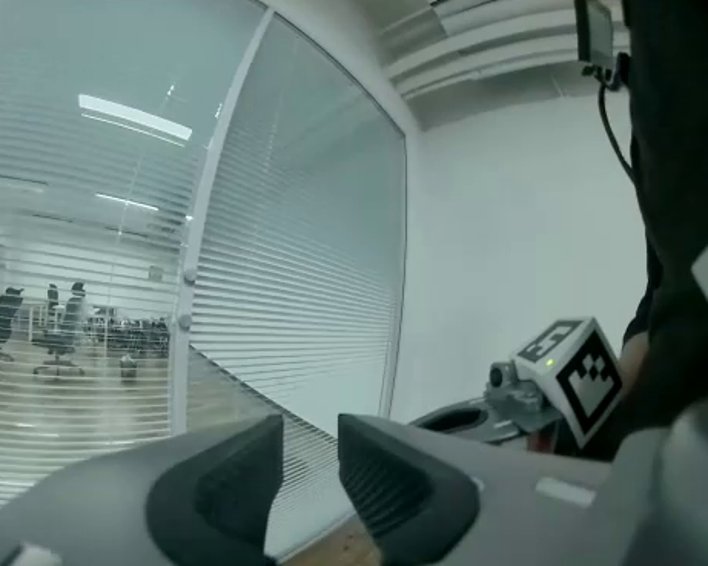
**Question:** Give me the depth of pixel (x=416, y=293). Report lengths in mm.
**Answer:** about 1226 millimeters

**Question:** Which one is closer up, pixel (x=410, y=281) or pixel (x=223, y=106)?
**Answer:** pixel (x=223, y=106)

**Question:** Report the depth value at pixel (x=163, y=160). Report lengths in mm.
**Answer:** about 359 millimeters

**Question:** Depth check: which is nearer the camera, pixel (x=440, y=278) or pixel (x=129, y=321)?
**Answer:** pixel (x=129, y=321)

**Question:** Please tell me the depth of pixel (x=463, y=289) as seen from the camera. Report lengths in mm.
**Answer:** about 1176 millimeters

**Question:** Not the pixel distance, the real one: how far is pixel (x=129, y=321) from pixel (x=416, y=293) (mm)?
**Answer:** about 1183 millimeters

